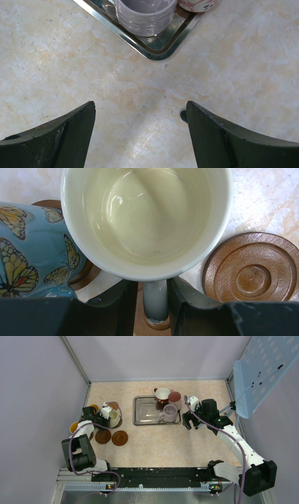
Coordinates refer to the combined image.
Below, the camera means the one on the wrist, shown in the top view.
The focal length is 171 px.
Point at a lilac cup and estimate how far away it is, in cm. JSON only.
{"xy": [145, 5], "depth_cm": 30.5}
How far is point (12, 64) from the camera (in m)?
0.301
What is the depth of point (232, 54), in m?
0.311
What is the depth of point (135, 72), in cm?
30.7
